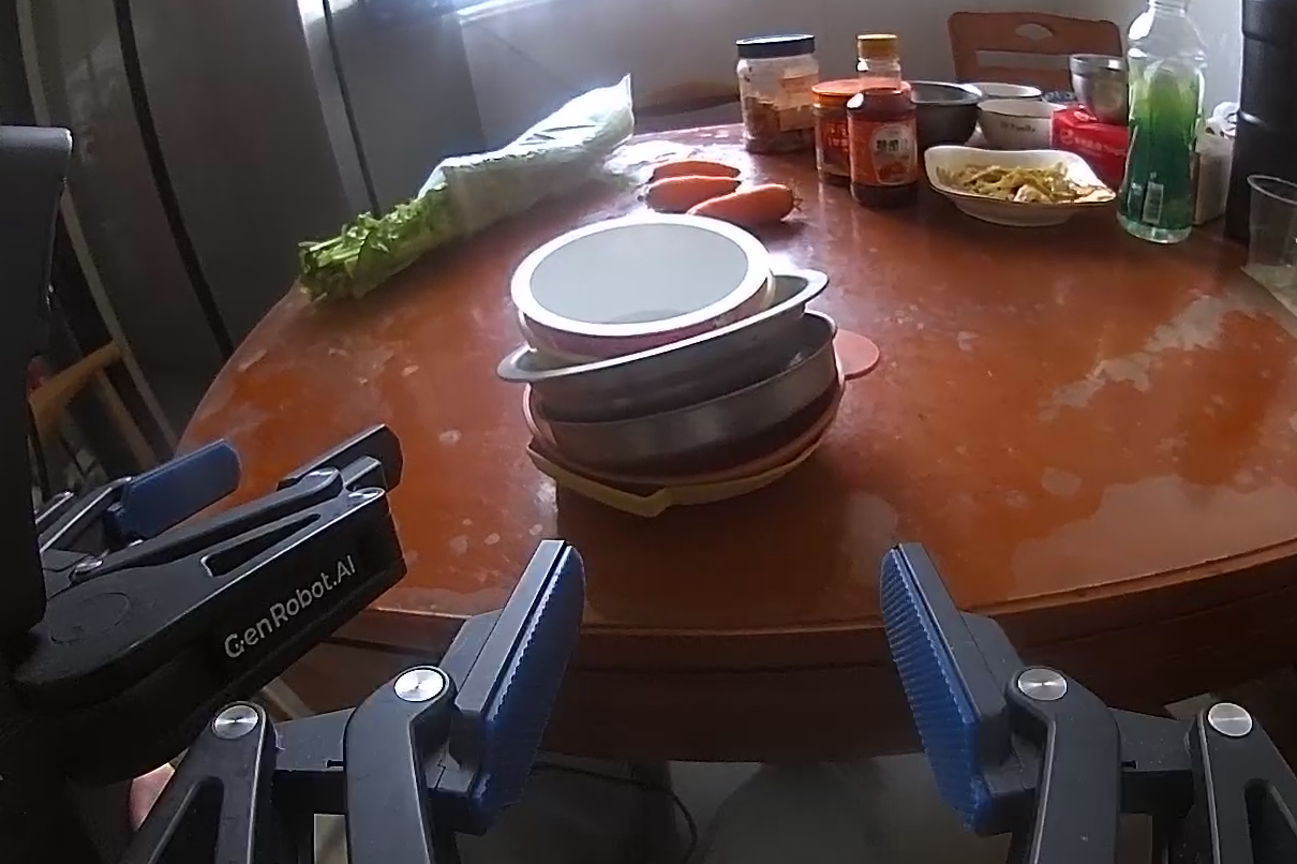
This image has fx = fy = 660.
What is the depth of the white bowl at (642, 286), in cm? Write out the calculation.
Actual span: about 11.0 cm
Edge pixels: (515, 311), (768, 250)
Apparent span = sqrt((768 - 515)^2 + (311 - 250)^2) = 260 px
Depth = focal length * actual span / apparent span = 660 * 11.0 / 260 = 27.9 cm
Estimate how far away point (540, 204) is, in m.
0.692
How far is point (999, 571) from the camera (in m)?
0.236
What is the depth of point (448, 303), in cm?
49.8
